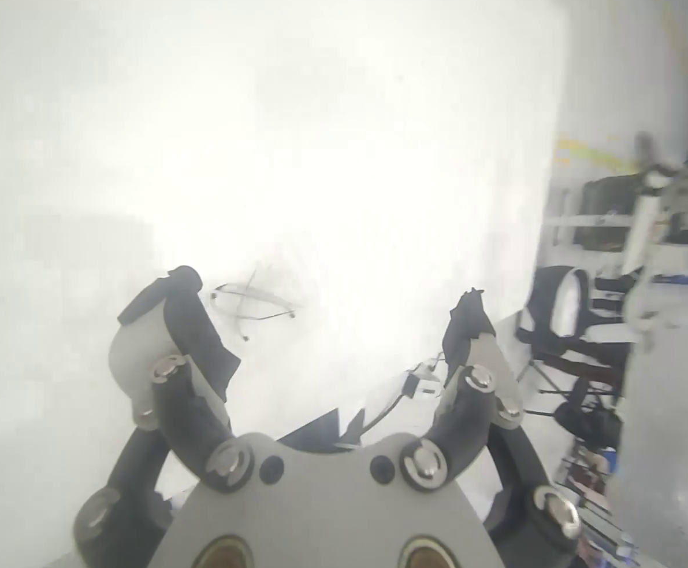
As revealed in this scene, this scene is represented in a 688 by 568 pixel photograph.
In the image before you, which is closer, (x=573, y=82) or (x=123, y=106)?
(x=123, y=106)

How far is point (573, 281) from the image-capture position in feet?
6.474

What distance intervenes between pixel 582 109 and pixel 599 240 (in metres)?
1.134

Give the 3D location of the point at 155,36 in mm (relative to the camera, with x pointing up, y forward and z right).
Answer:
(179, 183, -137)

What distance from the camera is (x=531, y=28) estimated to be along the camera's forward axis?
1.466 ft

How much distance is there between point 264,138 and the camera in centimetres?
23.8

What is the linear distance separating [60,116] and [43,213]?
0.064m

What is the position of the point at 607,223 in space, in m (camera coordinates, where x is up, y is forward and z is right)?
(0.377, 1.688, 1.647)

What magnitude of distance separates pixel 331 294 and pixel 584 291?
248.6cm

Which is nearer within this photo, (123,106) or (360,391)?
(123,106)

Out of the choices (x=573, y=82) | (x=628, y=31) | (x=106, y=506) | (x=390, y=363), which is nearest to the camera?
(x=106, y=506)

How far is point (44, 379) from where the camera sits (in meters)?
0.178

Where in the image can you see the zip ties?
[260,318]

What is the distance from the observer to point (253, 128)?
0.231m

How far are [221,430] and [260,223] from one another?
0.693ft

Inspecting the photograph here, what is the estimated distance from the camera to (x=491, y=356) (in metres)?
0.095

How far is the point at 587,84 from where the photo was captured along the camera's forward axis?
2177 mm

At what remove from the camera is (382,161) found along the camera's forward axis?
12.73 inches
